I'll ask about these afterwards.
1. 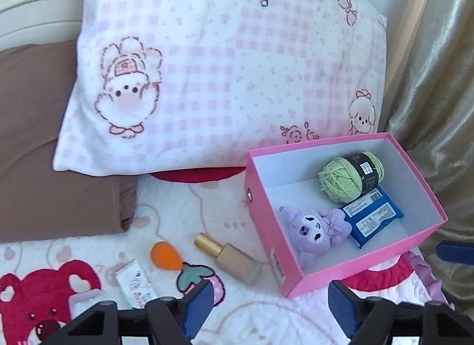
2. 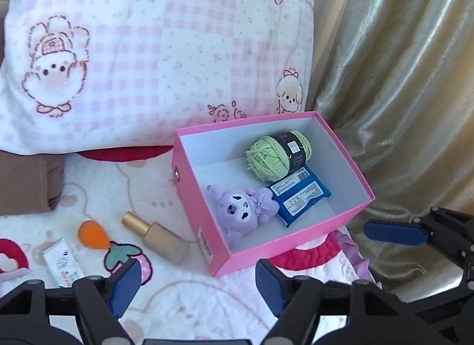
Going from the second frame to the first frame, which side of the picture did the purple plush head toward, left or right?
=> right
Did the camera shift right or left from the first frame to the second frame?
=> right
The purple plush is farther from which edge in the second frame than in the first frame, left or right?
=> right
